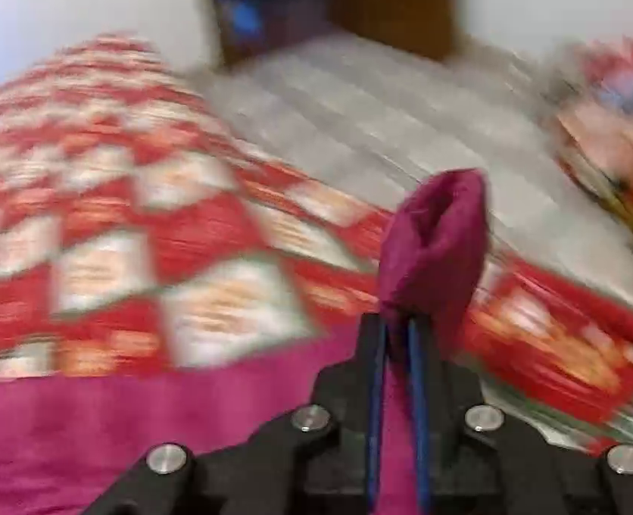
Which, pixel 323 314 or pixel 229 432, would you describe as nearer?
pixel 229 432

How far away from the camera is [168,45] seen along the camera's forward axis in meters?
1.928

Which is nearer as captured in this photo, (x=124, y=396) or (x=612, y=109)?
(x=124, y=396)

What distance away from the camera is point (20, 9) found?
145.8 cm

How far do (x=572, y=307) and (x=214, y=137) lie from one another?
45.1 centimetres

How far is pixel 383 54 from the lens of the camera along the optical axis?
2202 mm

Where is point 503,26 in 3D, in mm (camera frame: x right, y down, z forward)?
(709, -900, 1539)

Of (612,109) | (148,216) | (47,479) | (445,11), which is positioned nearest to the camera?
(47,479)

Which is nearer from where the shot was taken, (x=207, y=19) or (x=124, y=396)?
(x=124, y=396)

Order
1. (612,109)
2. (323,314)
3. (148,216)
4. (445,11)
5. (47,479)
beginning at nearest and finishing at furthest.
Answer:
(47,479) → (323,314) → (148,216) → (612,109) → (445,11)

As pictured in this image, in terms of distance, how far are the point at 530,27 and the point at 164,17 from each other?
1.576 meters

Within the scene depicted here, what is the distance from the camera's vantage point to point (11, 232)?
476mm

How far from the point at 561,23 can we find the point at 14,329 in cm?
170.3

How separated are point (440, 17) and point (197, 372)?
6.278ft

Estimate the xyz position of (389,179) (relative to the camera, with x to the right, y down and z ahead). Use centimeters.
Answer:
(22.5, -24.0, 141.0)

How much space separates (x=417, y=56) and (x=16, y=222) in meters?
2.011

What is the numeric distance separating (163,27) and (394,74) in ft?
3.634

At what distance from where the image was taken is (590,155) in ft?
3.494

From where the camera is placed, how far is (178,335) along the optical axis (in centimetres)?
33.1

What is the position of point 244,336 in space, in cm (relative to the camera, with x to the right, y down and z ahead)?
(-5.1, 5.5, 31.9)

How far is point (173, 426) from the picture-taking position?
0.254 m

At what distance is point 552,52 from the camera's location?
1410 mm

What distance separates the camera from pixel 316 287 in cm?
34.7
